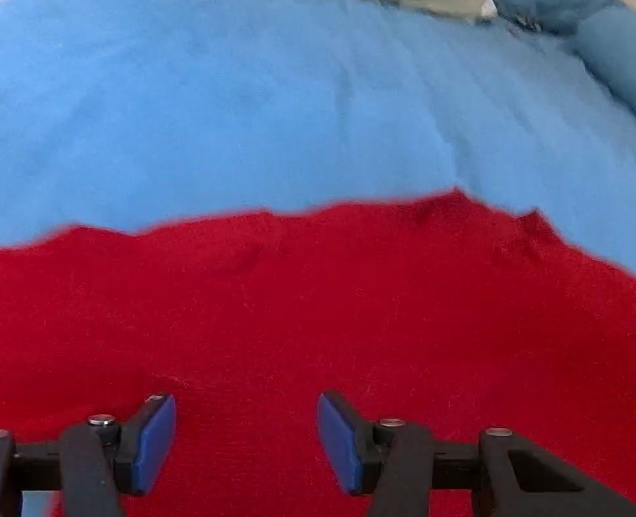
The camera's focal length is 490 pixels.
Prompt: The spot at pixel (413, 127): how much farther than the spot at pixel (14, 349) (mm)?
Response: 275 millimeters.

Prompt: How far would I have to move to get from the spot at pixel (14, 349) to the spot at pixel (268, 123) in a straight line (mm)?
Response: It comes to 293 millimeters.

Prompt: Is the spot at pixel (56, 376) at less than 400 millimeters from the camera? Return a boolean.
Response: true

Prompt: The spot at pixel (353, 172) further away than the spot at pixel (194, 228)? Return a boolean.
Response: true

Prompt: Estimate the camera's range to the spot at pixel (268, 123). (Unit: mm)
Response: 417 millimeters from the camera.

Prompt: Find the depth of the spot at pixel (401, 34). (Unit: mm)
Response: 755 millimeters or so.

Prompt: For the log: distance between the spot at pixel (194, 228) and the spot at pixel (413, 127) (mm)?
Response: ~277 millimeters

